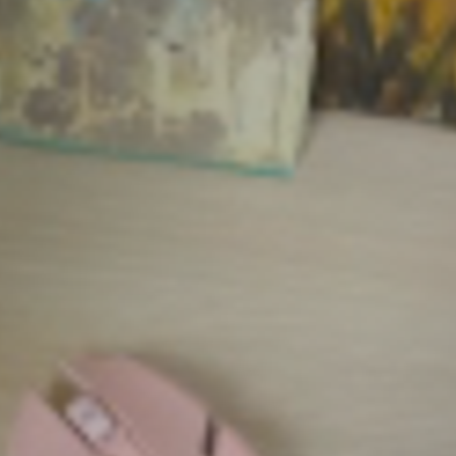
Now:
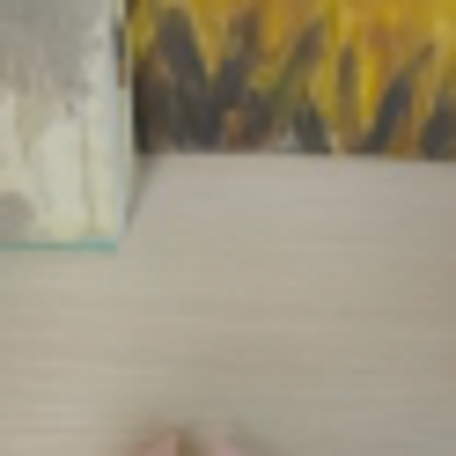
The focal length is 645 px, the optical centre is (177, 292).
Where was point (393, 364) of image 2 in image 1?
out of view
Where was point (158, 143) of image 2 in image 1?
[326, 100]
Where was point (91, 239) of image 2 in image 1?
[270, 164]
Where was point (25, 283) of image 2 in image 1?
[207, 194]
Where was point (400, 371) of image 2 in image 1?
out of view
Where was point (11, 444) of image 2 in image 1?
[190, 315]
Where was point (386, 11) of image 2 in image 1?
out of view
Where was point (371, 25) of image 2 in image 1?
out of view
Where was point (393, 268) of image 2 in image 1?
out of view
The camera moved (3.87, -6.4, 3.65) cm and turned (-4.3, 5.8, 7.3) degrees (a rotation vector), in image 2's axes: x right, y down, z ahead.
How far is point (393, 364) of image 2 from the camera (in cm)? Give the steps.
Same point in image 1: out of view, so can't triangulate
Estimated depth ≈ 23.2 cm
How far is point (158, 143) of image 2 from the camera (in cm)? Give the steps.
Same point in image 1: (326, 100)
Lens distortion: too large to triangulate
Estimated depth ≈ 27.6 cm
